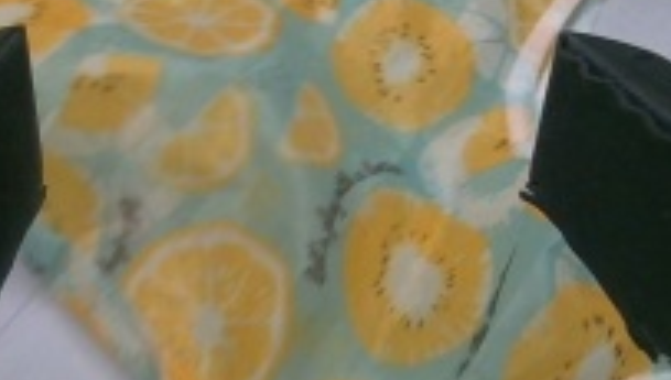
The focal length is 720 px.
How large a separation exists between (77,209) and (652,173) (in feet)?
0.482

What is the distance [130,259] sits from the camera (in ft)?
0.617

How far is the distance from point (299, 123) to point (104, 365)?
0.282 feet

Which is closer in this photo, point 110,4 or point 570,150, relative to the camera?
point 570,150

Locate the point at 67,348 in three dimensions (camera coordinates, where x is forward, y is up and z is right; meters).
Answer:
(0.197, -0.045, -0.075)

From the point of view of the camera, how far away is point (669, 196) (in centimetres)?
8.7

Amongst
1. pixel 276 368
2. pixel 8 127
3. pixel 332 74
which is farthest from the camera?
pixel 332 74

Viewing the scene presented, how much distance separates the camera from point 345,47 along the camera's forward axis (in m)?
0.233

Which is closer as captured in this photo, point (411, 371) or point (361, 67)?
point (411, 371)

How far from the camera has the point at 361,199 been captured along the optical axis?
197 mm

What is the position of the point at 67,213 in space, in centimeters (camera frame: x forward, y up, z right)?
(18.9, -0.6, -7.3)

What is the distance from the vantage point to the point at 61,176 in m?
0.188

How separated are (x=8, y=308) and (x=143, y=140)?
0.064 metres

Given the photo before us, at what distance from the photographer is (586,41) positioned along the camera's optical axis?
10.4cm

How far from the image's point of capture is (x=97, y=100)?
18.7 centimetres

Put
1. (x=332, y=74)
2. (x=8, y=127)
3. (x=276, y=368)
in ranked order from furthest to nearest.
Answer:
(x=332, y=74), (x=276, y=368), (x=8, y=127)

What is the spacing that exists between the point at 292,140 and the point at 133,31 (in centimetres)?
5.8

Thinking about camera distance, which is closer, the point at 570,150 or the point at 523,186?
the point at 570,150

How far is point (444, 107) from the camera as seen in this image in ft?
0.745

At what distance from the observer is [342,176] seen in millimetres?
196

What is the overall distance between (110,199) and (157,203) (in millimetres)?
13

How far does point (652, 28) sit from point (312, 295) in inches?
6.53

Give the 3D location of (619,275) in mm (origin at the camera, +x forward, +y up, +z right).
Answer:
(96, -10, 35)
